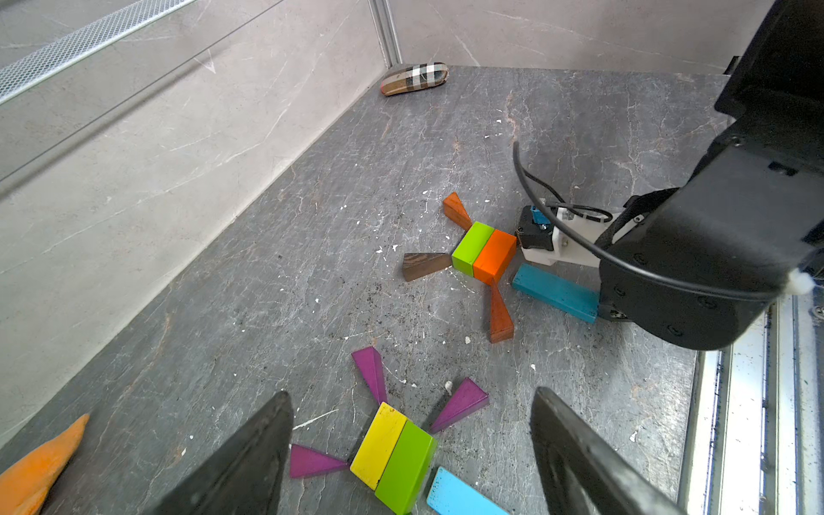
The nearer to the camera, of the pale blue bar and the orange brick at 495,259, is the pale blue bar.
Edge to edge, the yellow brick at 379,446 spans 29 mm.
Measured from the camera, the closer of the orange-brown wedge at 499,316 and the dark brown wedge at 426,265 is the orange-brown wedge.
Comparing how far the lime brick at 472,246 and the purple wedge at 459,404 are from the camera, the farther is the lime brick.
